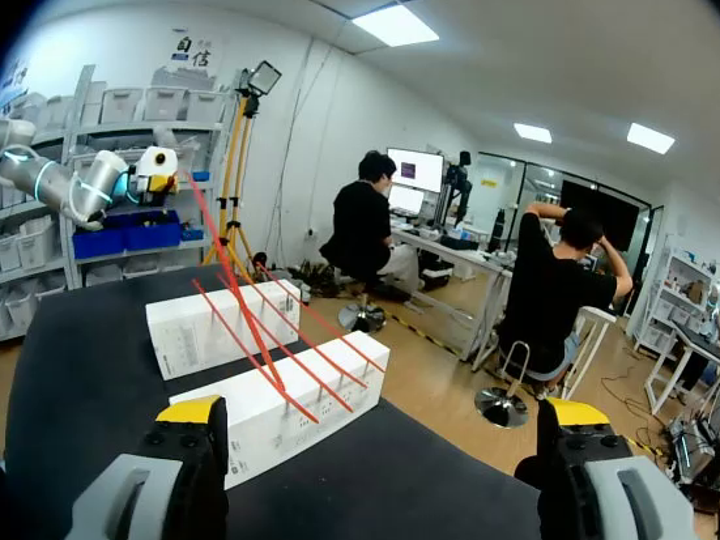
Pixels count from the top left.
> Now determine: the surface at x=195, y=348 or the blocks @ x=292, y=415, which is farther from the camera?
The surface at x=195, y=348
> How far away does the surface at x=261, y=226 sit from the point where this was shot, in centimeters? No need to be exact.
Roughly 264 centimeters
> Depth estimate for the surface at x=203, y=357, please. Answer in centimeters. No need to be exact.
Roughly 38 centimeters
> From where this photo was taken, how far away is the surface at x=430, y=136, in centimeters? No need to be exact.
Roughly 414 centimeters
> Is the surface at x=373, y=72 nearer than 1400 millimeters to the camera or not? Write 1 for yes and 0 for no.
0
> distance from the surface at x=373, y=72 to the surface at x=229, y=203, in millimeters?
Roughly 2405 millimeters
